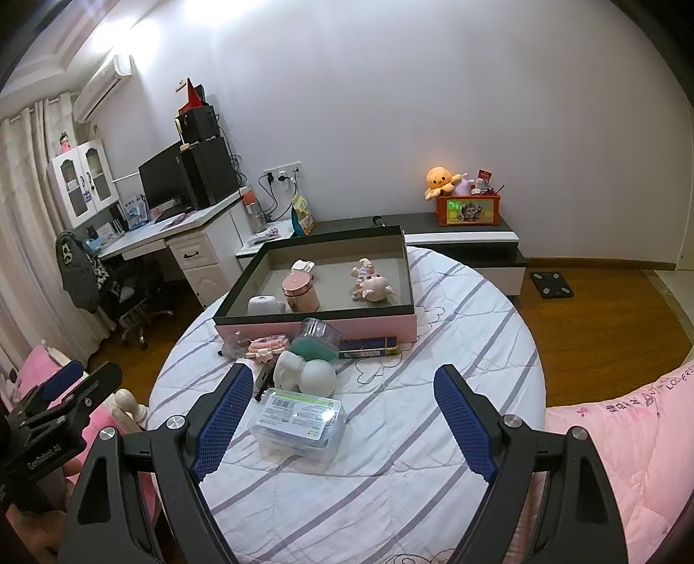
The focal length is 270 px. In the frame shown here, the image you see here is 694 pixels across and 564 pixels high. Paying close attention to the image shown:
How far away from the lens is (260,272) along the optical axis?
49.8cm

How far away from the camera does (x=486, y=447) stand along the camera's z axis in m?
0.06

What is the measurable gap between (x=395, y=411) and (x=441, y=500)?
0.11m

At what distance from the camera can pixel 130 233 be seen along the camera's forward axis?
1.62 m

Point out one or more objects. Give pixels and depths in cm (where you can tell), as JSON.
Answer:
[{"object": "clear cup", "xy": [318, 332]}, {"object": "clear labelled case", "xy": [299, 419]}, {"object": "ball", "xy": [306, 373], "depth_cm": 27.5}, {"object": "pink jar", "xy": [301, 292], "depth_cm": 37.4}, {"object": "low cabinet", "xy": [456, 243], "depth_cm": 111.9}]

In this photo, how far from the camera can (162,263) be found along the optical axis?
2.01m

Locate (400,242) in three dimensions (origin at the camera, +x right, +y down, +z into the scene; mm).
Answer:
(107, -102, 478)

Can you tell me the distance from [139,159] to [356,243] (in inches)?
83.78

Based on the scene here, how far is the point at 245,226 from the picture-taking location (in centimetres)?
146.7

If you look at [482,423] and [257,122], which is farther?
[257,122]

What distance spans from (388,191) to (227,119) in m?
1.07

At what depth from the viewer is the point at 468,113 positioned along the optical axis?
40.16 inches

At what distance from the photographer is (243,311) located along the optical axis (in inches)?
16.88

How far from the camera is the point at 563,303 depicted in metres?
1.13

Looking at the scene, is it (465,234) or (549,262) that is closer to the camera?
(465,234)

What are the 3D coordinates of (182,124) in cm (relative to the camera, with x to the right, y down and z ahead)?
(-84.7, -92.1, 101.0)

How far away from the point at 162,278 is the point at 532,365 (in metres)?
2.18

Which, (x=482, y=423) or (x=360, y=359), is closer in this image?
(x=482, y=423)
